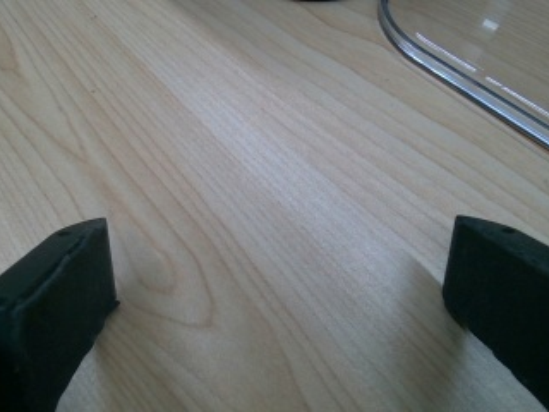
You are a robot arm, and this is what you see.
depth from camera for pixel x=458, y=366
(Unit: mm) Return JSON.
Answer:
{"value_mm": 93}
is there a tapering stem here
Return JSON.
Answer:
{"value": false}
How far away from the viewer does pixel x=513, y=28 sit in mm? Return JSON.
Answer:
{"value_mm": 153}
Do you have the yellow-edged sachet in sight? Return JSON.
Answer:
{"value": false}
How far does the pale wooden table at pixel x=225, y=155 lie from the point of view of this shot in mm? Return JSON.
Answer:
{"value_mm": 118}
